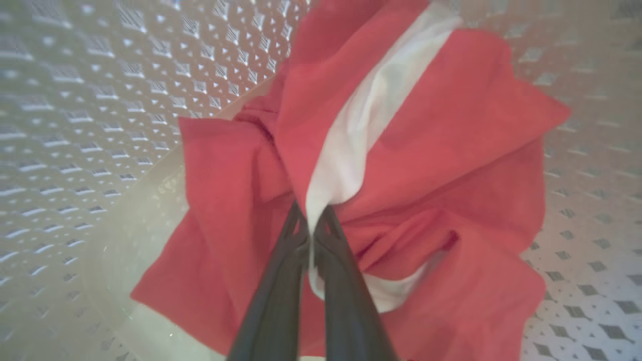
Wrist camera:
the surface at (103, 340) range from camera = 146mm
the surface at (104, 343) distance to camera = 146mm
Euclidean the surface at (104, 343)–the surface at (158, 322) = 31mm
point-to-point distance the surface at (103, 340)–the surface at (177, 345) = 44mm
distance from camera to the surface at (135, 314) = 157mm
the surface at (158, 322) depth = 161mm
camera-to-surface at (122, 294) distance = 154mm
the surface at (177, 345) observed depth = 164mm
